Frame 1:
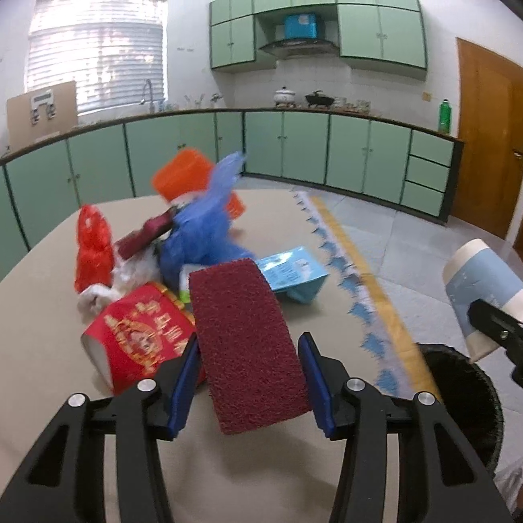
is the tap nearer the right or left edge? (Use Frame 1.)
Left.
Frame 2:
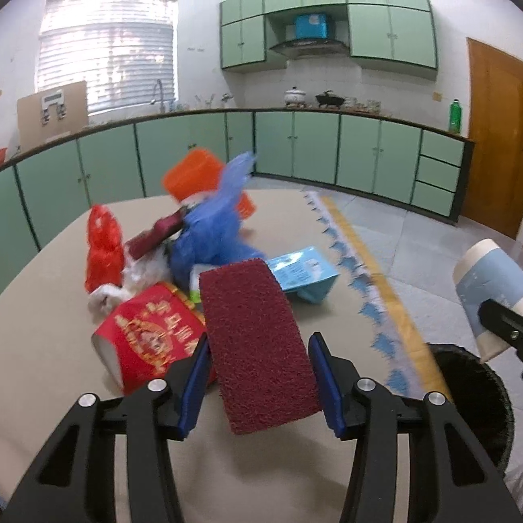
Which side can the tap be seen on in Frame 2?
Left.
